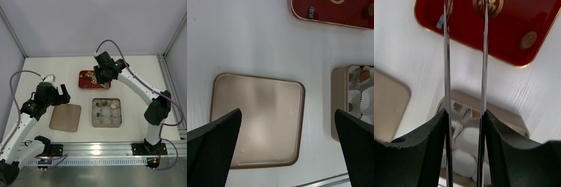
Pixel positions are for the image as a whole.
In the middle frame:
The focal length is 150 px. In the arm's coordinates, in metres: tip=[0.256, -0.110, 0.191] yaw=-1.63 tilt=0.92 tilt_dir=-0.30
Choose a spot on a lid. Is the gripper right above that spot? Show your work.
Lid: pixel (258, 119)
Spot straight below the gripper: (262, 103)
Error right in the picture ~ -0.009 m
Error up in the picture ~ -0.032 m
Picture right, in the arm's axes = (cos(yaw), sin(yaw)) = (cos(-1.63), sin(-1.63)) = (-0.059, -0.998)
Picture up, in the arm's axes = (-sin(yaw), cos(yaw)) = (0.998, -0.059)
Move = error right * picture right + error up * picture up = -0.009 * (-0.059, -0.998) + (-0.032) * (0.998, -0.059) = (-0.031, 0.011) m
Goal = tip + move = (0.256, -0.110) + (-0.031, 0.011) = (0.225, -0.099) m
Distance to move = sqrt((-0.031)**2 + 0.011**2) = 0.033 m
Lined up (within 0.02 m)? 0.033 >= 0.02, so no
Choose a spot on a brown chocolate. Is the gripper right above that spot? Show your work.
Brown chocolate: pixel (364, 76)
Spot straight below the gripper: (262, 103)
Error right in the picture ~ 0.246 m
Error up in the picture ~ 0.066 m
Picture right, in the arm's axes = (cos(yaw), sin(yaw)) = (cos(-1.63), sin(-1.63)) = (-0.059, -0.998)
Picture up, in the arm's axes = (-sin(yaw), cos(yaw)) = (0.998, -0.059)
Move = error right * picture right + error up * picture up = 0.246 * (-0.059, -0.998) + 0.066 * (0.998, -0.059) = (0.051, -0.249) m
Goal = tip + move = (0.256, -0.110) + (0.051, -0.249) = (0.307, -0.359) m
Distance to move = sqrt(0.051**2 + (-0.249)**2) = 0.254 m
Lined up (within 0.02 m)? 0.254 >= 0.02, so no
